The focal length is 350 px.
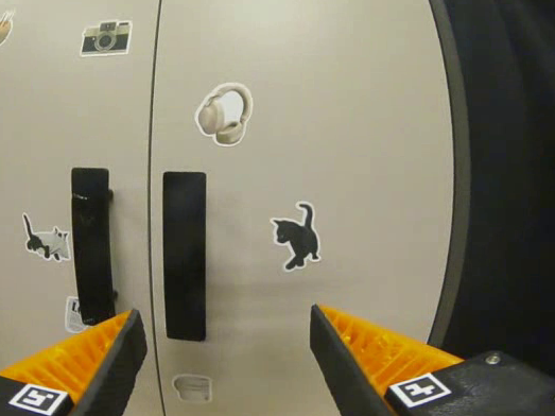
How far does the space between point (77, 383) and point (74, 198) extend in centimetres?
18.3

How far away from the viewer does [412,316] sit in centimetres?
28.2

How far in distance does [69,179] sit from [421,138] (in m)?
0.30

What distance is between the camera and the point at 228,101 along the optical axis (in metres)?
0.26

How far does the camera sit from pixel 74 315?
0.27m

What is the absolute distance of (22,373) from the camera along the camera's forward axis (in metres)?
0.08

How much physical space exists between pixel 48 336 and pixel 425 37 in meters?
0.50

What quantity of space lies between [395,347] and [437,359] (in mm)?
19

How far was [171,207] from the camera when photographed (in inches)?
9.17

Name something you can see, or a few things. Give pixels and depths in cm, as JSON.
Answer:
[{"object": "cat", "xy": [296, 236], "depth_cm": 26.9}, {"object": "cabinet", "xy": [282, 32], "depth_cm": 25.2}]

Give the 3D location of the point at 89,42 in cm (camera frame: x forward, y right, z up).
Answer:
(24.1, -16.9, 16.8)

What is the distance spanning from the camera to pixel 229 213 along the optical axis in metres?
0.27

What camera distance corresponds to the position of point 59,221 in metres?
0.26

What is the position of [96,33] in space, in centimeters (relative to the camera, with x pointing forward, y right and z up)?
(24.0, -16.3, 17.9)

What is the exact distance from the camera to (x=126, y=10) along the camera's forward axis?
240mm
